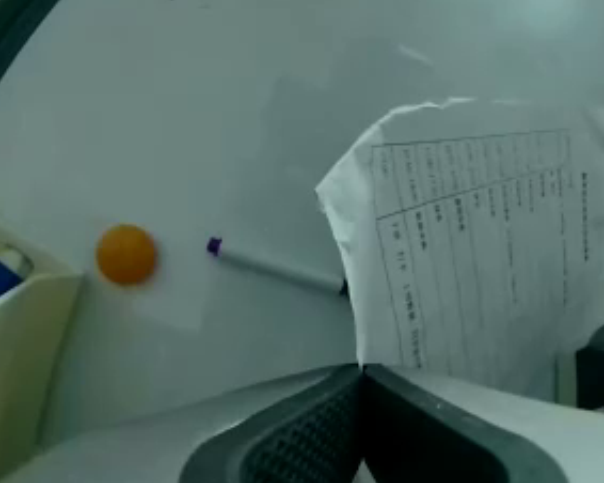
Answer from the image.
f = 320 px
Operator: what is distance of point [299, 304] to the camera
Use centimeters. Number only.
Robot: 17.8
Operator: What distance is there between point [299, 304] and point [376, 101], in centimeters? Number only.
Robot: 14.0
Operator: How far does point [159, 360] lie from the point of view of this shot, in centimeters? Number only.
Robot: 16.2
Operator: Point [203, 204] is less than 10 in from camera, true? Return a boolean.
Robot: True
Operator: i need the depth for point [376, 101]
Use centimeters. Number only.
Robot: 19.9
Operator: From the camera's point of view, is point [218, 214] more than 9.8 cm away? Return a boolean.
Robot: True
